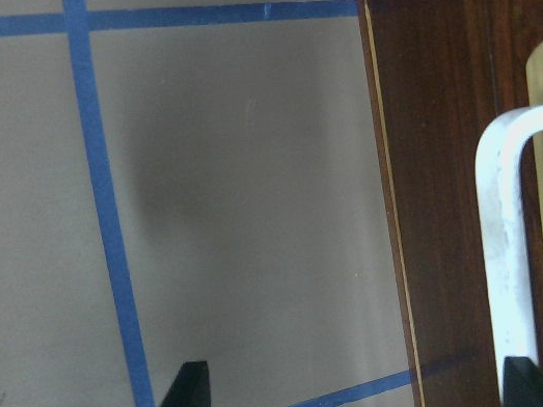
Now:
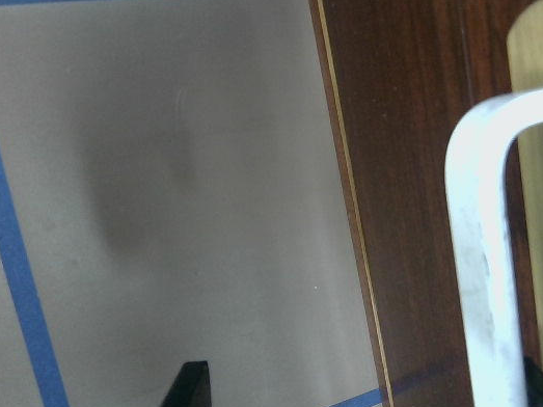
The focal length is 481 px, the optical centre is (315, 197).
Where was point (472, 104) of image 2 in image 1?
[497, 114]
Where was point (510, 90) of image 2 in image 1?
[528, 104]
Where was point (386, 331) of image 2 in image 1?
[418, 316]
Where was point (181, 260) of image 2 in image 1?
[244, 244]
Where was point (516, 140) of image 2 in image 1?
[532, 139]
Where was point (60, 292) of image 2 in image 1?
[146, 265]
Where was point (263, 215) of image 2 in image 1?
[314, 209]
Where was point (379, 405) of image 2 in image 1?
[409, 385]
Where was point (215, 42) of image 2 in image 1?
[280, 61]
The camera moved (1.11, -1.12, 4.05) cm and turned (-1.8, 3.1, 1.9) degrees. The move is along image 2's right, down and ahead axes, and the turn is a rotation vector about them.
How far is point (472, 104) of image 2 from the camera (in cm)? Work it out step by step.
Same point in image 1: (497, 114)
Lens distortion: small
Without the rotation = (497, 114) rotated by (1.8, -3.1, -1.9) degrees = (466, 95)
Parallax in y = 95 - 104 = -9 px, too small to triangulate
Depth by eye ≈ 15.6 cm
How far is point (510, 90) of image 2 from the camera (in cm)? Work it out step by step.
Same point in image 1: (528, 104)
Lens distortion: small
Without the rotation = (528, 104) rotated by (1.8, -3.1, -1.9) degrees = (496, 84)
Parallax in x = 496 - 510 = -14 px
Pixels from centre = 496 - 315 = 181 px
Depth = (focal length * move right - pixels from centre * move ahead) / parallax = (481 * 1.11 - 181 * 4.05) / (-14) = (533.91 - 733.05) / (-14) = -199.14 / (-14) = 14.2 cm
